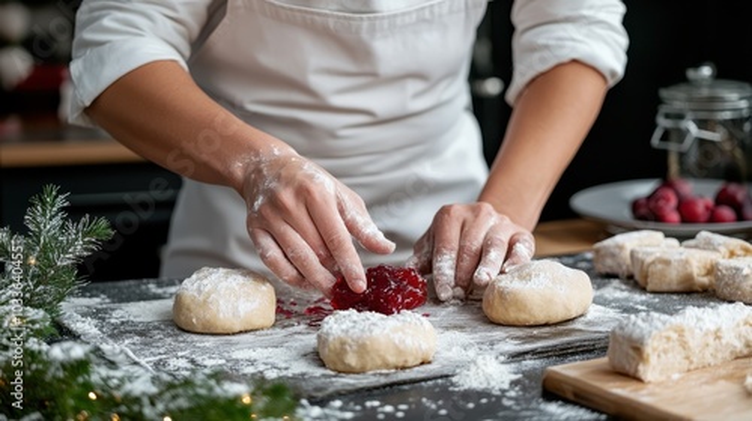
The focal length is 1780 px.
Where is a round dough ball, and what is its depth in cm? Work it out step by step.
Position in the image: (375, 340)
Edges: (318, 342), (435, 340)
Span in pixels = √((435 - 318)² + (342 - 340)²) = 117 px
Real span ≈ 11.0 cm
Distance = focal length × real span / span in pixels = 1780 × 11.0 / 117 = 167.4 cm
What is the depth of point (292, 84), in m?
2.213
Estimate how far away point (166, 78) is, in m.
2.017
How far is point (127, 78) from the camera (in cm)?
203.4
